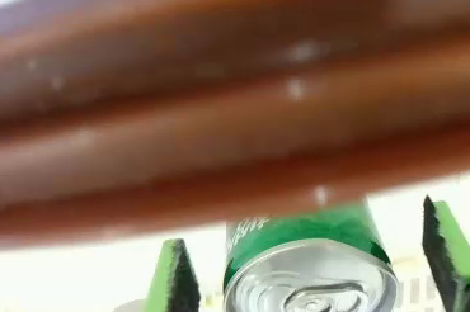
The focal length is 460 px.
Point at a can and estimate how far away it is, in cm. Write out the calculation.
Position in the image: (309, 279)
Edges: (223, 294), (393, 272)
Span in pixels = √((393 - 223)² + (294 - 272)²) = 171 px
Physical span ≈ 5.0 cm
Distance from the camera = focal length · physical span / span in pixels = 460 · 5.0 / 171 = 13.5 cm
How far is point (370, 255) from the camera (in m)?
0.124
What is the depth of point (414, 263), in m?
0.301
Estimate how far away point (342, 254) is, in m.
0.123
